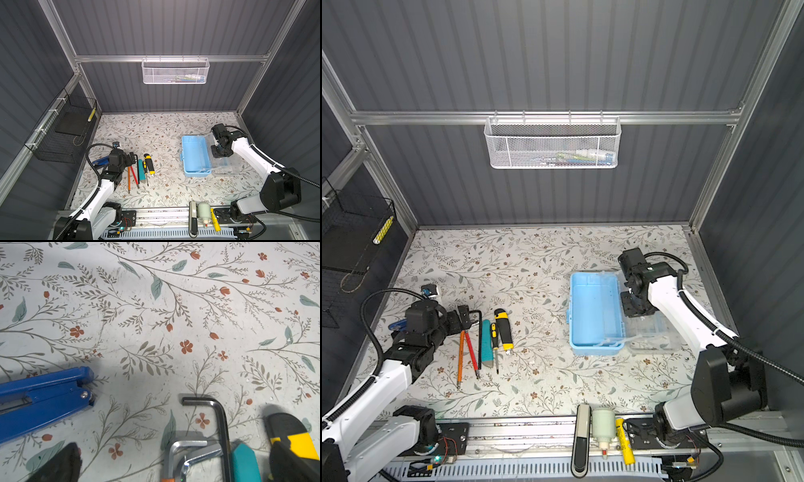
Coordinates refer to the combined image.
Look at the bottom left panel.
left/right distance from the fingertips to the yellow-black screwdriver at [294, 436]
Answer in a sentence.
Seen from the wrist camera, the yellow-black screwdriver at [294, 436] is offset from the fingertips by 4.7 inches to the right.
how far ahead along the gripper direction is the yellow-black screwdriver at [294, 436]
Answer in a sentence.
The fingertips would draw even with the yellow-black screwdriver at [294, 436] after a forward move of 2.6 inches.
